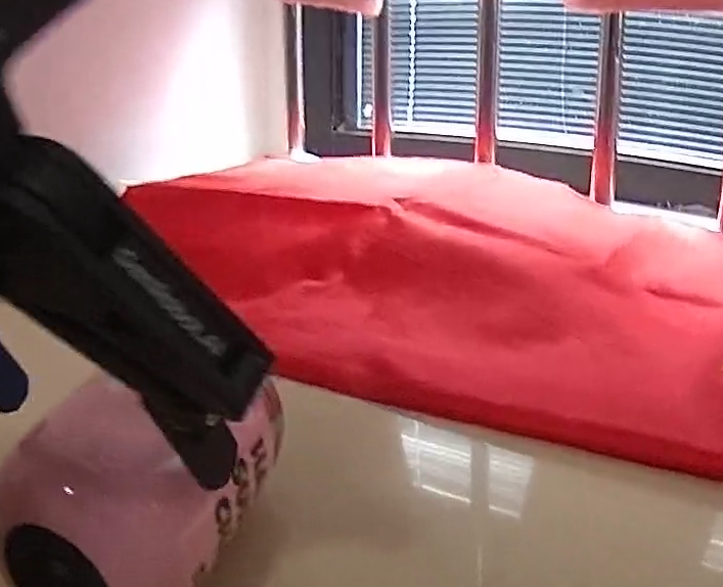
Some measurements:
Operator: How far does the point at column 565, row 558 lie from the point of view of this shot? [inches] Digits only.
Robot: 11
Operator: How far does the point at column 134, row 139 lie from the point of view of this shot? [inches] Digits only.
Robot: 36
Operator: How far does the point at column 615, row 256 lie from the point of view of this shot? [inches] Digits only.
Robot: 21
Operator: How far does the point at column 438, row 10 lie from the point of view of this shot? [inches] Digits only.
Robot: 32
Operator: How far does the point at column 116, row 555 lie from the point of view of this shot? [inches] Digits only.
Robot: 8
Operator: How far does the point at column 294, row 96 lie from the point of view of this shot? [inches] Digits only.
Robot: 37
